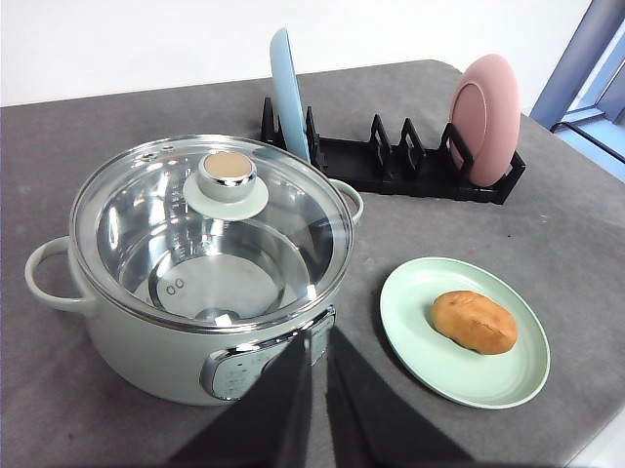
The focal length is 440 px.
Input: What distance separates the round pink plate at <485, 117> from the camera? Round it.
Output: approx. 64 cm
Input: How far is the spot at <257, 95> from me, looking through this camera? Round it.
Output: approx. 86 cm
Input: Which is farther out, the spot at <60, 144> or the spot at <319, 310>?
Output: the spot at <60, 144>
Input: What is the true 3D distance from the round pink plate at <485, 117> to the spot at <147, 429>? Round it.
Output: approx. 57 cm
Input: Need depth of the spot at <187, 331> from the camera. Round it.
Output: approx. 31 cm
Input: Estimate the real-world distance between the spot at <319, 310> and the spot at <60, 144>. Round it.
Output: approx. 50 cm
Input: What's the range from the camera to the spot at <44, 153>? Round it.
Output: approx. 62 cm
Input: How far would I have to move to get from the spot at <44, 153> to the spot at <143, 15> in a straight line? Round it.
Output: approx. 27 cm
